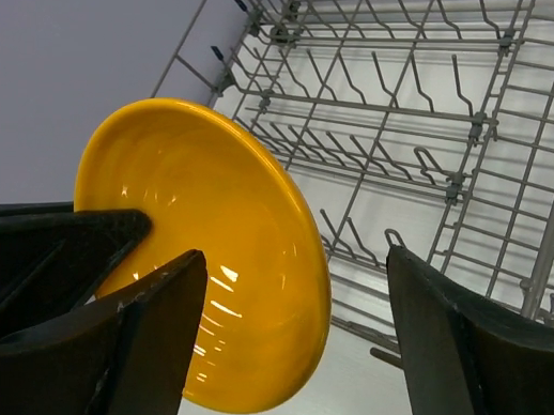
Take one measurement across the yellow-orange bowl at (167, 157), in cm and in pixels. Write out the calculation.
Actual size ≈ 12.3 cm
Opposite edges: (101, 126), (312, 374)
Apparent size = √((312 − 101)² + (374 − 126)²) = 326 px
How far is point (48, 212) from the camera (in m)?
0.184
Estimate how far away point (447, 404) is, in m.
0.084
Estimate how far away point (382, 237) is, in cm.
47.7
